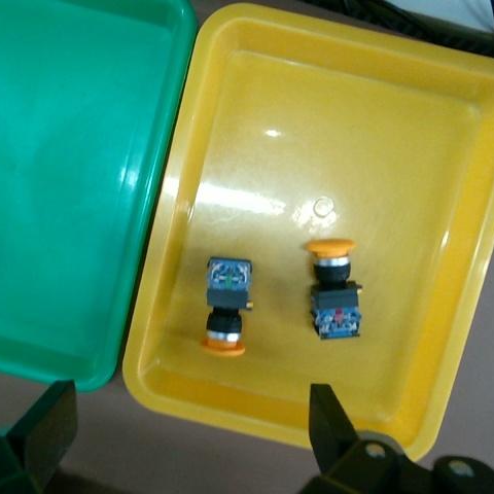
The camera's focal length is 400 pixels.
The physical width of the yellow tray comes out to 26.9 cm.
